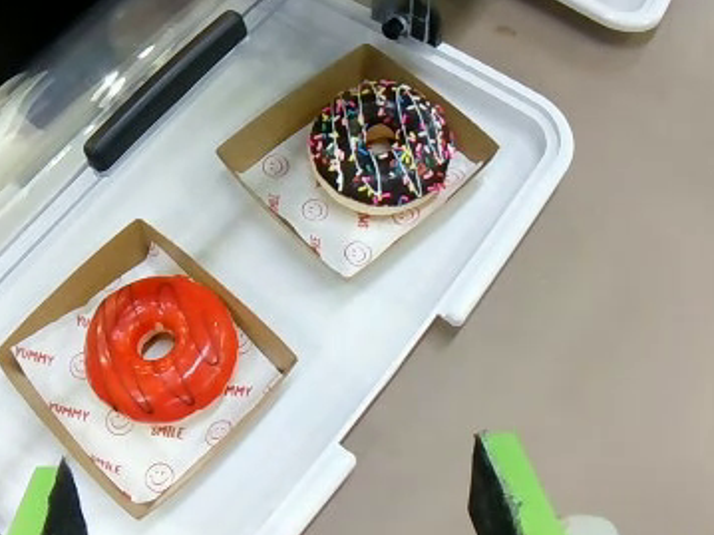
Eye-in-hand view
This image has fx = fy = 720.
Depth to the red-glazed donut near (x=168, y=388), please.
~398 mm
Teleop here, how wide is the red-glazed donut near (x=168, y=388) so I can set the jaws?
~90 mm
